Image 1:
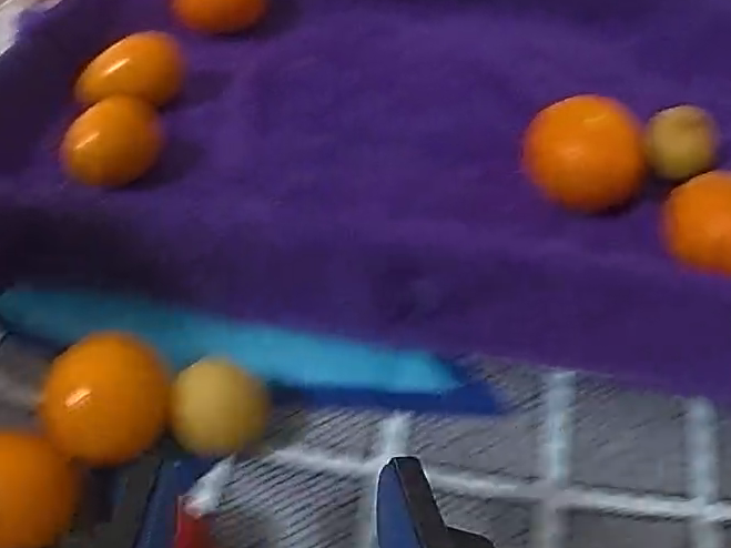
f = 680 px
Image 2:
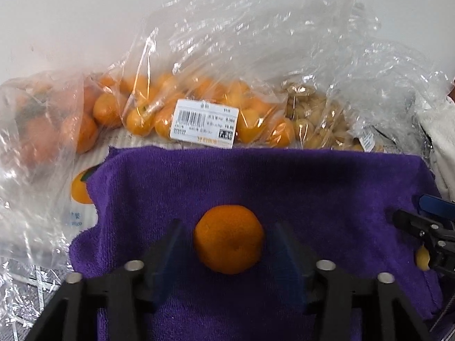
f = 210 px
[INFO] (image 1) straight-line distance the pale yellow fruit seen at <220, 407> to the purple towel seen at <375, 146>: 4.8in.
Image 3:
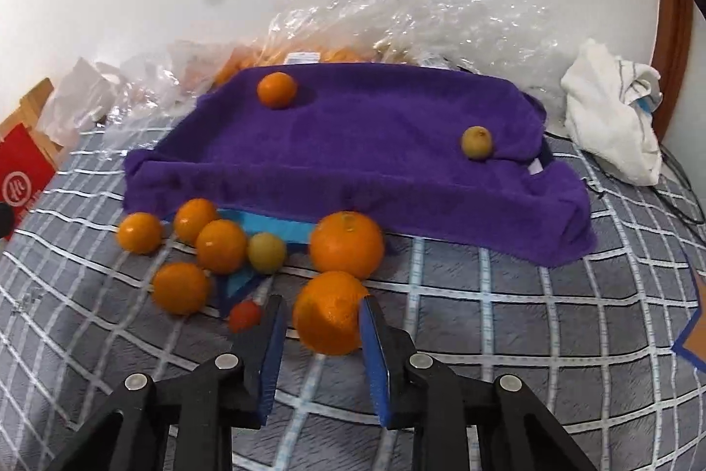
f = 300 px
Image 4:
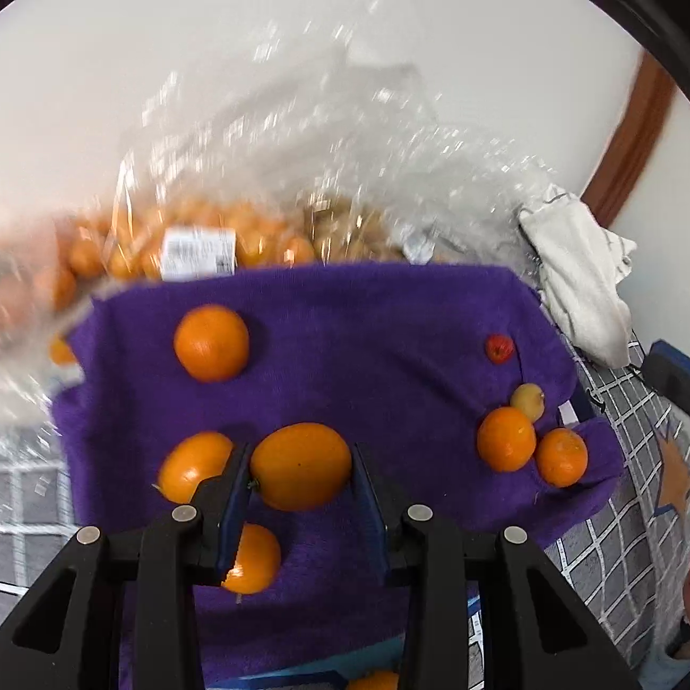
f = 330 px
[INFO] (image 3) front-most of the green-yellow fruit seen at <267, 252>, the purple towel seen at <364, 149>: The green-yellow fruit.
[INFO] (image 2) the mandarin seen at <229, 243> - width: 1.5in.
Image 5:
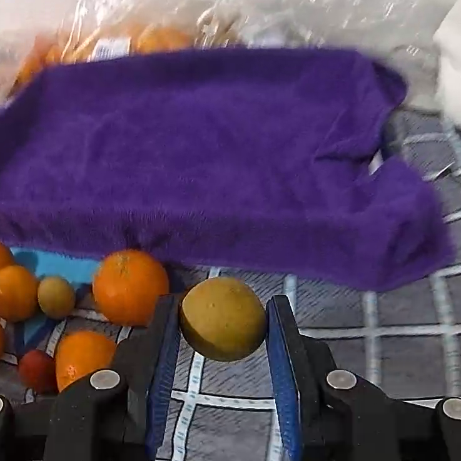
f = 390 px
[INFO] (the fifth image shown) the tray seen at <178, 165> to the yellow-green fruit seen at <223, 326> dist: 7.3in.
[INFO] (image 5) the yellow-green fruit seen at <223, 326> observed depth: 4.0in.
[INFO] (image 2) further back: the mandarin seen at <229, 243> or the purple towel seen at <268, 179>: The purple towel.
